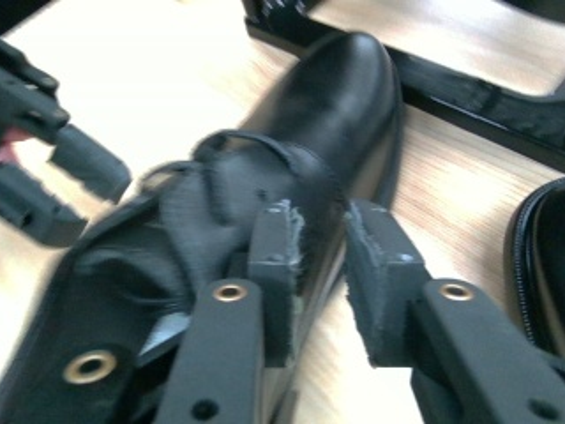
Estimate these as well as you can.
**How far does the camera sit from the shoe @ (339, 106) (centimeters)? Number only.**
17.1

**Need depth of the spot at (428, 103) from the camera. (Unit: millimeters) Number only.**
233

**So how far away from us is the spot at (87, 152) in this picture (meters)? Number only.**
0.185

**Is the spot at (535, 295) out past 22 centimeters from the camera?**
no

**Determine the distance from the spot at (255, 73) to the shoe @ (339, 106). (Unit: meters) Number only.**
0.147

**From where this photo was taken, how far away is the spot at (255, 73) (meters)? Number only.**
0.296

